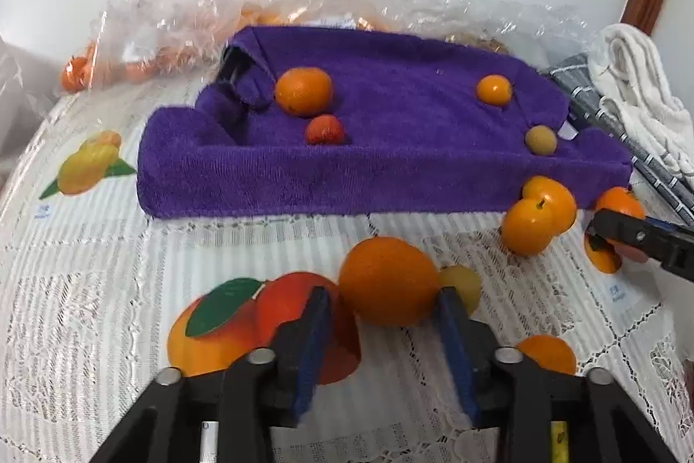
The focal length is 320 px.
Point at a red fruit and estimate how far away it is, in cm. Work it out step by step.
Location: (324, 130)
Edges: (305, 129), (343, 129)
Span in pixels = 343 - 305 = 38 px
True span ≈ 2.3 cm
Distance from the camera = focal length * true span / span in pixels = 320 * 2.3 / 38 = 19.4 cm
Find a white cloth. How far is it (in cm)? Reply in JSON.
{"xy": [624, 67], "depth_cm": 32.8}
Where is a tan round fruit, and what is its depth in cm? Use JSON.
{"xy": [457, 276], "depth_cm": 13.2}
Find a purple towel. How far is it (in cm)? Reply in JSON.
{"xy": [399, 130], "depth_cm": 22.4}
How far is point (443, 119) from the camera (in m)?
0.247
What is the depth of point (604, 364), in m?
0.131
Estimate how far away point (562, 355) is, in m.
0.107
